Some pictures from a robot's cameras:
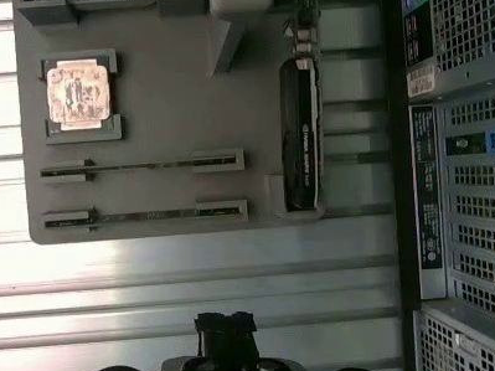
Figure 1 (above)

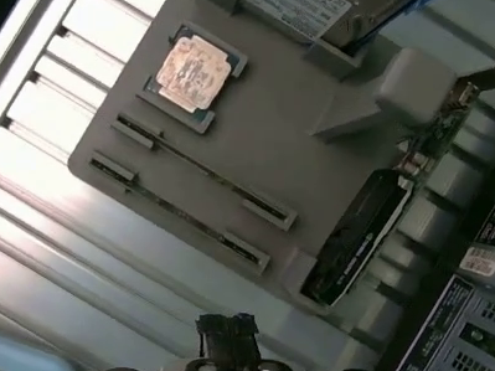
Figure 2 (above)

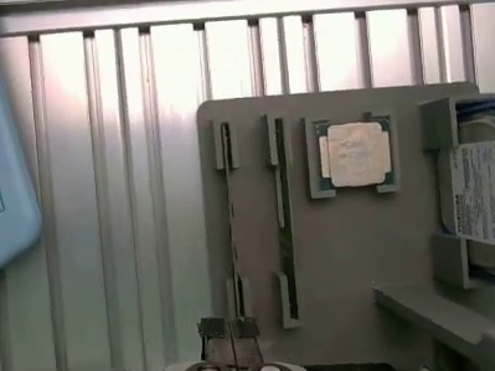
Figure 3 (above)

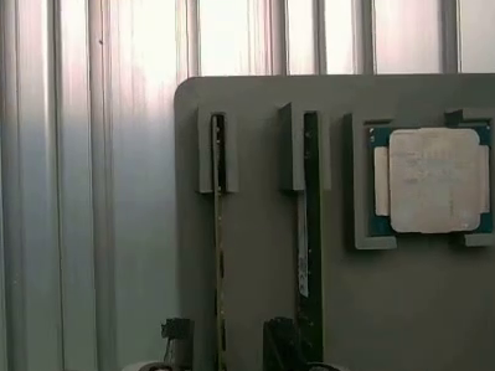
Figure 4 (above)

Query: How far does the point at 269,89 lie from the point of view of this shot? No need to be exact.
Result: That's 216mm.
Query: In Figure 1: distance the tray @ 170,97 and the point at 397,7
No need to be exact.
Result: Straight line: 178mm.
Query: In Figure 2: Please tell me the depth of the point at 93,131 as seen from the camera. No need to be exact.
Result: 348mm or so.
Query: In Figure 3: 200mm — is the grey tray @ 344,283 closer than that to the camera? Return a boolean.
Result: false
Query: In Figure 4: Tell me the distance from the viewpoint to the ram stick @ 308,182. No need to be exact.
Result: I'd estimate 198mm.
